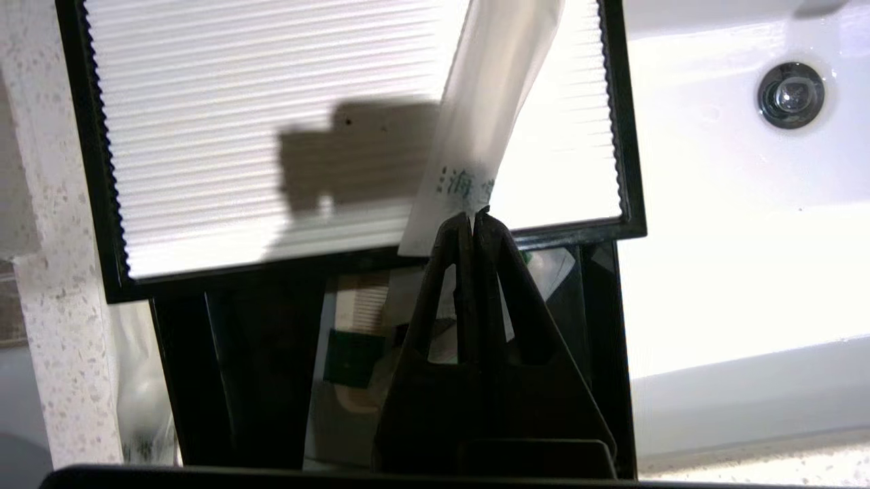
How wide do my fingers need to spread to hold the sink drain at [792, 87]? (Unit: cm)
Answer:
5.7 cm
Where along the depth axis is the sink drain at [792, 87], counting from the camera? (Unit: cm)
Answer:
38.2 cm
